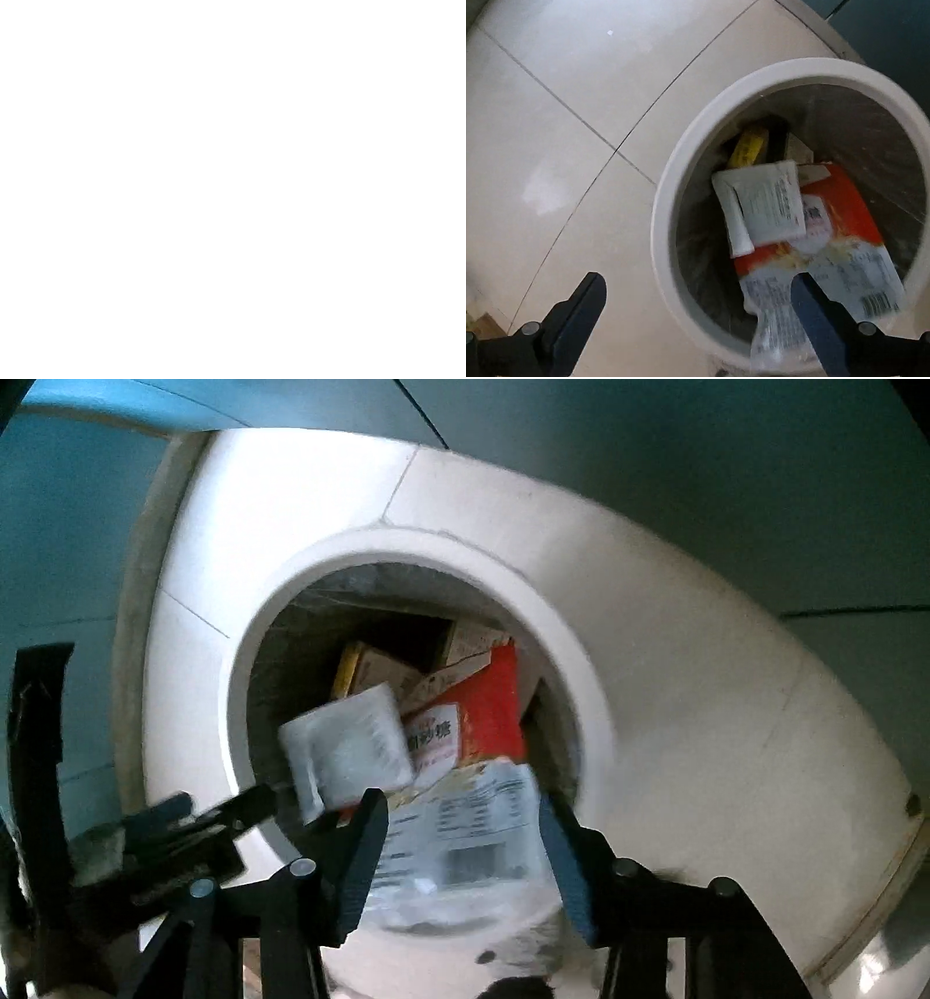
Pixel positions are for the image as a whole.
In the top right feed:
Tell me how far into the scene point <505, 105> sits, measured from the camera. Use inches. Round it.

I'd say 16 in.

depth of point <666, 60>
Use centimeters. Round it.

I'd estimate 38 cm.

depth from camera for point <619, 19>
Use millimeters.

About 367 mm.

